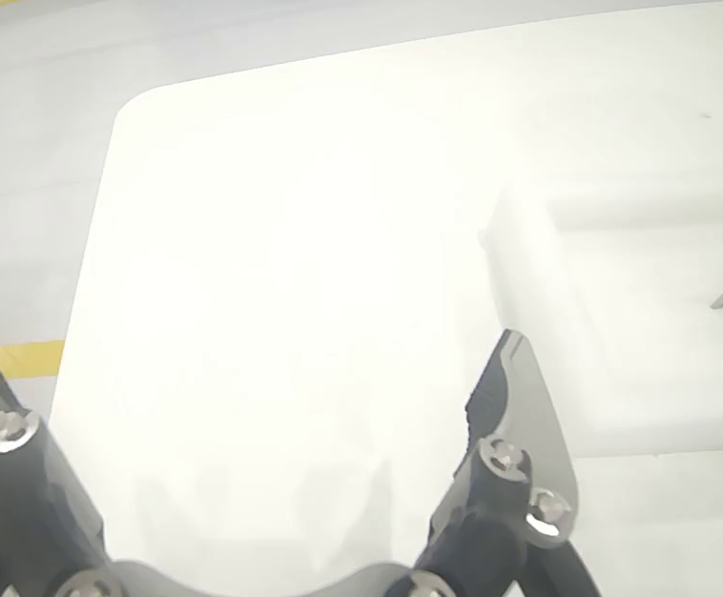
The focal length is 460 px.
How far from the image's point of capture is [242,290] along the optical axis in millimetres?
318

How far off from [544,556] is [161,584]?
0.228 feet

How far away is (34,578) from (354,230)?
0.311 meters

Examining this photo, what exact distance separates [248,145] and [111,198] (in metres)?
0.134

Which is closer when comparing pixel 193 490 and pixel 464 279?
pixel 193 490

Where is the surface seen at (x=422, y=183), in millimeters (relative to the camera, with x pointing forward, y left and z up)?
(380, -47, 91)

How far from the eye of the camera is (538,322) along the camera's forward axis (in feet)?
0.892

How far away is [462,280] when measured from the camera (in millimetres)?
325

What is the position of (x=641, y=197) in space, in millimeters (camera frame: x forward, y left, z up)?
(363, -196, 71)

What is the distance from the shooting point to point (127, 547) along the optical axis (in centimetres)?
22.2

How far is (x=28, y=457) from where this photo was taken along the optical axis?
6.8cm

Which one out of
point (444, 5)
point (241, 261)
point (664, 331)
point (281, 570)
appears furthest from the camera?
point (444, 5)

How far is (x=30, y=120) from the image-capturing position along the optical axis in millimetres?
1550

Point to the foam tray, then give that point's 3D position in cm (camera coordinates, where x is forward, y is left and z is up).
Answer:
(670, 423), at (25.0, -14.9, -6.2)

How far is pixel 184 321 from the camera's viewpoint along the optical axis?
30.2cm

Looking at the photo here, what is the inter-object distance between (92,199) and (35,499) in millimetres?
1492

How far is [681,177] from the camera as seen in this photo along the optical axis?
0.367m

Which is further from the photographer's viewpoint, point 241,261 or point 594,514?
point 241,261
